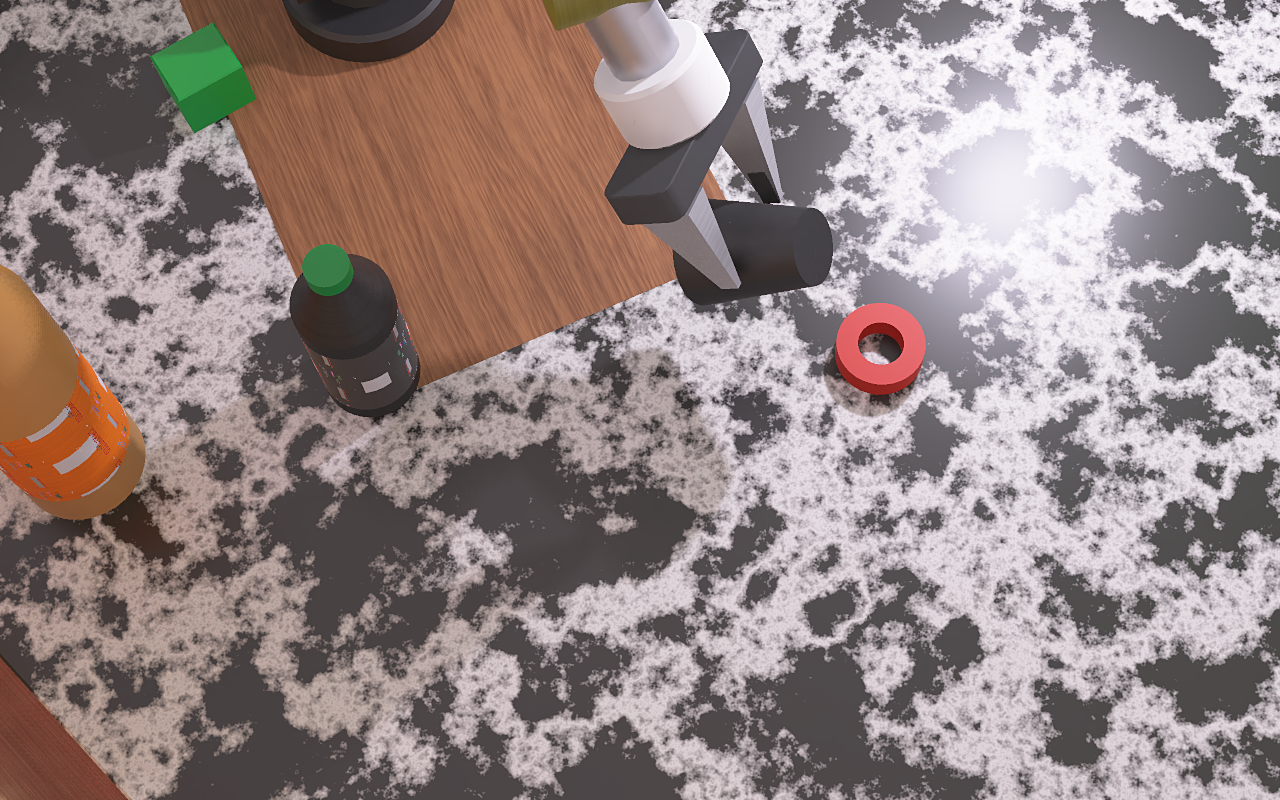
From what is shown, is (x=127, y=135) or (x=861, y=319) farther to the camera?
(x=127, y=135)

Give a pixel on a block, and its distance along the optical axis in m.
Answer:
[203, 77], 1.426 m

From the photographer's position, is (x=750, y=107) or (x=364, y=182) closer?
(x=750, y=107)

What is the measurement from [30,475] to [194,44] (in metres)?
0.359

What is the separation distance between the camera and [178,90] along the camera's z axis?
1422mm

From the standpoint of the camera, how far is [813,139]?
4.733ft

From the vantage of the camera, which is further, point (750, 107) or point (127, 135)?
point (127, 135)

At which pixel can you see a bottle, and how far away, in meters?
(354, 332), 1.255 meters

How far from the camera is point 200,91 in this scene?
1425 millimetres

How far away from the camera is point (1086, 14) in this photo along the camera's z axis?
57.98 inches

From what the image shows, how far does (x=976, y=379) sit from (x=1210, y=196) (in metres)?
0.226

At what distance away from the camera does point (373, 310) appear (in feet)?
4.123

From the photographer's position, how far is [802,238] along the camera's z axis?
4.097 feet

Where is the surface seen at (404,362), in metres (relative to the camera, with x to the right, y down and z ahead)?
(-0.161, -0.026, 1.334)

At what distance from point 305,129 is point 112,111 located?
149 mm

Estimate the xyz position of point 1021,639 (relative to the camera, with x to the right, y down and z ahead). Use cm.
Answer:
(25.4, 15.9, 129.8)

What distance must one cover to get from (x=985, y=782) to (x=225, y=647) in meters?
0.513

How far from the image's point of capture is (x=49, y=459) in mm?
1251

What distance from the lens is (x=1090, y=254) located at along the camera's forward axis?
139.9 cm
